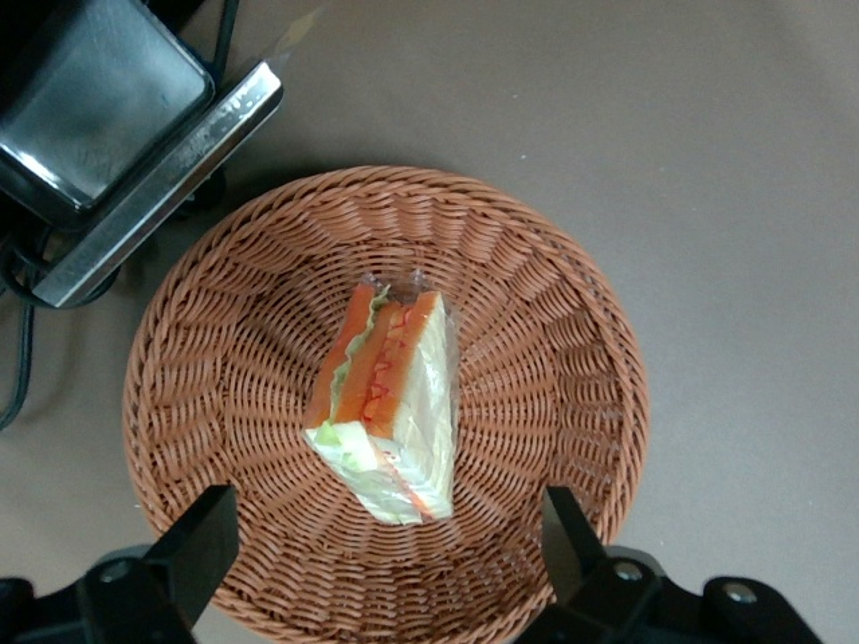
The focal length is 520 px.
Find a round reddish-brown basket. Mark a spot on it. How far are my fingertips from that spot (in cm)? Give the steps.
Where the fingertips would meet: pixel (394, 495), depth ~ 16.3 cm
Round reddish-brown basket: pixel (243, 318), depth ~ 32.1 cm
Forward = object depth - fingertip depth = 32.1 - 16.3 = 15.8 cm
Right of the fingertips ~ -10.5 cm
Down from the fingertips ~ -5.9 cm
Total distance = sqrt(forward**2 + right**2 + down**2) = sqrt(15.8**2 + (-10.5)**2 + (-5.9)**2) = 19.9 cm
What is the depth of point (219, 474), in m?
0.328
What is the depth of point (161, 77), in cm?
25.8
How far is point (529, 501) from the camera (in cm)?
34.4
